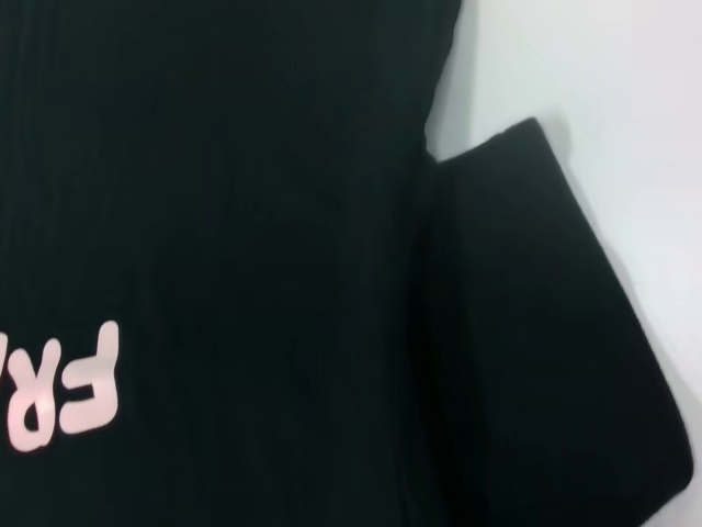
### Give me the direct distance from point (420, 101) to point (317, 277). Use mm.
80

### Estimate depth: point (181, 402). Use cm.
27.4

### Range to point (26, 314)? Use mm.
333

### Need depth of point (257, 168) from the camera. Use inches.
11.4

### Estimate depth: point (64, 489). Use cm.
29.0

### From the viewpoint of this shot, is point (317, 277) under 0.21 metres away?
no

